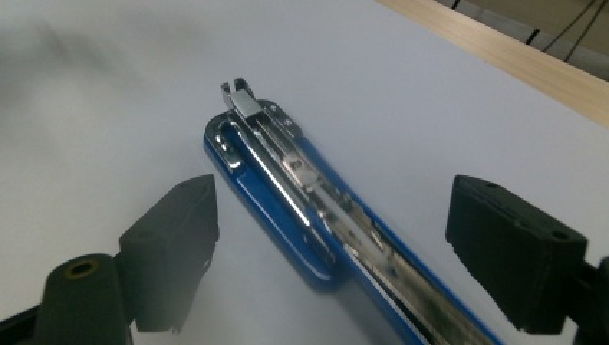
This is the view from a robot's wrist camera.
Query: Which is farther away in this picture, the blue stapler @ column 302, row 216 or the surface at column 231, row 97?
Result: surface at column 231, row 97
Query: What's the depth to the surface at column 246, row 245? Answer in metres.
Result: 0.17
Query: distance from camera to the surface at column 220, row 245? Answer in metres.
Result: 0.17
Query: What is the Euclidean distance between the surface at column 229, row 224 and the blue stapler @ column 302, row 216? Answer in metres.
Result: 0.05
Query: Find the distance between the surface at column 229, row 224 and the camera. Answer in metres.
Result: 0.18
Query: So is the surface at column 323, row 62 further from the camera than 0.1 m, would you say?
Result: Yes.
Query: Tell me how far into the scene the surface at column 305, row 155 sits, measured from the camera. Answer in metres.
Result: 0.17
